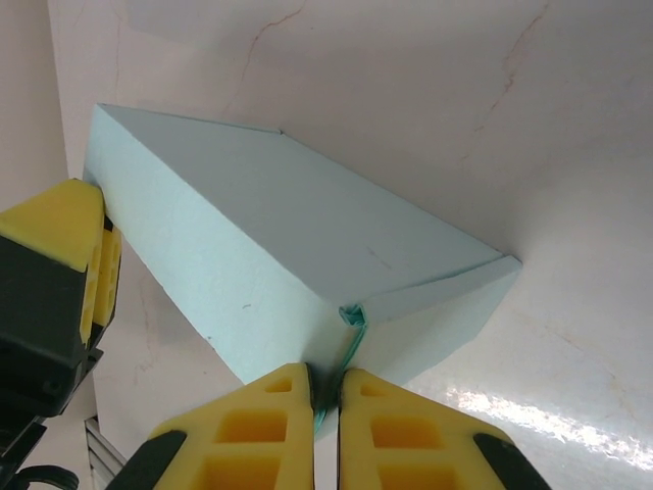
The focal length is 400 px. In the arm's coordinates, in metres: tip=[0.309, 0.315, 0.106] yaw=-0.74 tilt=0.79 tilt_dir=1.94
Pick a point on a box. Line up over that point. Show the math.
Box: at (285, 224)
Where the gripper would land: (401, 349)
Gap right in the picture ~ -0.027 m
Gap up in the picture ~ 0.036 m
Picture right, in the arm's axes = (cos(yaw), sin(yaw)) = (cos(-0.74), sin(-0.74)) = (0.738, -0.674)
Picture up, in the arm's axes = (-sin(yaw), cos(yaw)) = (0.674, 0.738)
Move = gap right * picture right + gap up * picture up = -0.027 * (0.738, -0.674) + 0.036 * (0.674, 0.738) = (0.004, 0.045) m
Target = tip + move = (0.309, 0.315) + (0.004, 0.045) = (0.313, 0.360) m
Distance to move = sqrt(0.004**2 + 0.045**2) = 0.045 m
Lined up already (within 0.02 m)? 0.045 >= 0.02, so no
